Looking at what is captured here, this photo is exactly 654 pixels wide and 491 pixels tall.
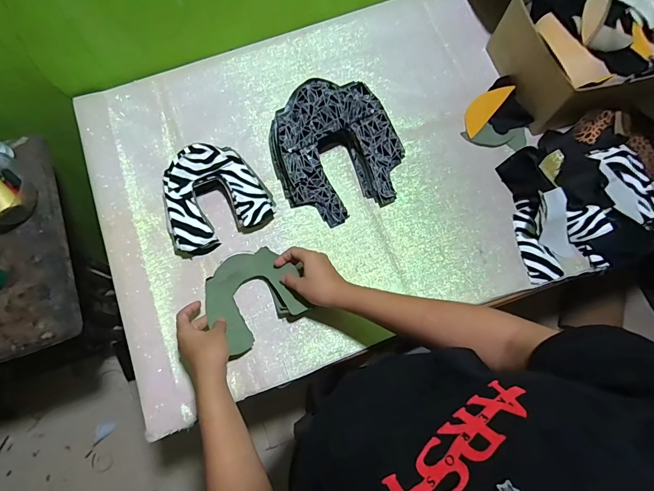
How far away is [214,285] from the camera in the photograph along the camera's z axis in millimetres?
572

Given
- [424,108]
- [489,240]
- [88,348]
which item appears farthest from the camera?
[88,348]

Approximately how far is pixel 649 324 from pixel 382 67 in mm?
1297

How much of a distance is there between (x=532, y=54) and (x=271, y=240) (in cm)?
49.6

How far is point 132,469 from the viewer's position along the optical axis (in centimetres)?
113.0

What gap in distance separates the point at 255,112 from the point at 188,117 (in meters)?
0.12

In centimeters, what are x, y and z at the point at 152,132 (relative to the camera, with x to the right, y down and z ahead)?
(-31.2, -20.1, 65.3)

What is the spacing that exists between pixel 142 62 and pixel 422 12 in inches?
20.62

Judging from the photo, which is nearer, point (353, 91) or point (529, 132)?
point (353, 91)

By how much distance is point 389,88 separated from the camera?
0.69m

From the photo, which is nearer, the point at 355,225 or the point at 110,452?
the point at 355,225

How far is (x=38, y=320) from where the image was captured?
556 mm

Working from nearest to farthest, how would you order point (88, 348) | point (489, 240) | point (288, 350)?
point (288, 350), point (489, 240), point (88, 348)

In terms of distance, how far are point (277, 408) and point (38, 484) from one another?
2.701 ft

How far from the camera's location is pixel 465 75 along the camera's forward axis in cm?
70.6

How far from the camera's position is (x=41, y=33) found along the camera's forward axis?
0.56 metres

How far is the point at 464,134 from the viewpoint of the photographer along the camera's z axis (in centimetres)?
65.6

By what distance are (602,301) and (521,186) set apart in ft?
3.62

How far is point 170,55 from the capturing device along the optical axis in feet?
2.21

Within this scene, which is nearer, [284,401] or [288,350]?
[288,350]

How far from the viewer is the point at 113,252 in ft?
1.91

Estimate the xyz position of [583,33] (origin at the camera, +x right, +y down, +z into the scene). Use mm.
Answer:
(354, -292, 548)

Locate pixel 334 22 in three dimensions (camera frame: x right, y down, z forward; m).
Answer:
(0.012, -0.412, 0.714)
